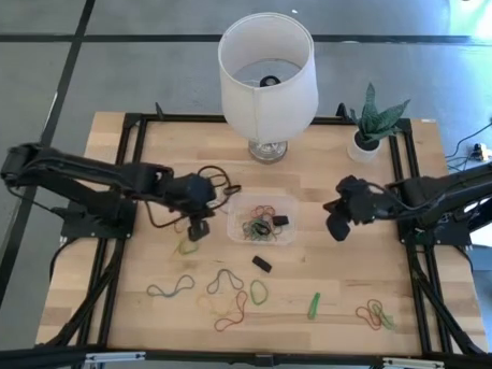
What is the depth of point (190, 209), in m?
0.827
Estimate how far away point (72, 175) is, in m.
0.690
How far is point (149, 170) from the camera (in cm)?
73.0
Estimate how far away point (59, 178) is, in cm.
78.6
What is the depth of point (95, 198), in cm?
88.0
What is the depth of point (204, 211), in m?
0.859
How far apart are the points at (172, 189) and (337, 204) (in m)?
0.400
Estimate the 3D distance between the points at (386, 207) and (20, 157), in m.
0.764
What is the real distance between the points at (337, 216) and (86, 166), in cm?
55.8
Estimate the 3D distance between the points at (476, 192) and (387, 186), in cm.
24.8
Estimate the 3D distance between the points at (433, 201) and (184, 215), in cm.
56.4
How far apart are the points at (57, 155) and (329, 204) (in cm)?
63.8
